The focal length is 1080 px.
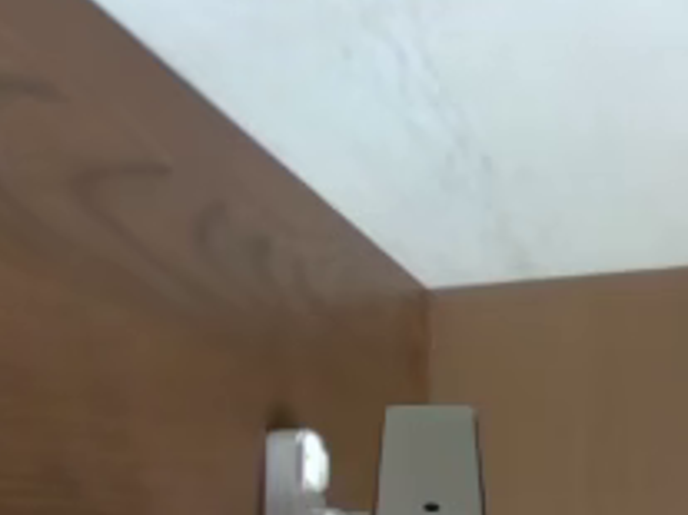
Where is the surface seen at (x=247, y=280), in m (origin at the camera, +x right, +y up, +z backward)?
(-0.066, -0.017, -0.786)

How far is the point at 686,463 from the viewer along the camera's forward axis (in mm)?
1080

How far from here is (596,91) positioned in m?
0.723

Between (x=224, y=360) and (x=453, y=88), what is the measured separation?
0.239m

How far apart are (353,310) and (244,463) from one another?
0.899 feet

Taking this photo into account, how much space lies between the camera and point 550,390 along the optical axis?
115.6 cm

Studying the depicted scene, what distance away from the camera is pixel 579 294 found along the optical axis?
1177 mm

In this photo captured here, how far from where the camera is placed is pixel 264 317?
80.6 centimetres

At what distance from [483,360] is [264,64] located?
0.591m

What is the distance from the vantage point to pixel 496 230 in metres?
1.031

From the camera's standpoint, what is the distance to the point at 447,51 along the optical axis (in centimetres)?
67.3

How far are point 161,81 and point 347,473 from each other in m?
0.419

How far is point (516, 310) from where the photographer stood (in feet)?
3.935

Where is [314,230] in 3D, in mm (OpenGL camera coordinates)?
(-22, 22, -922)

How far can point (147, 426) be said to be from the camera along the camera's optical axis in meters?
0.636

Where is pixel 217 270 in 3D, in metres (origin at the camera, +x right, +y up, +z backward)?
(-0.082, -0.009, -0.739)

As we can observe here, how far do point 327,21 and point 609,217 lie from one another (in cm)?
45.0
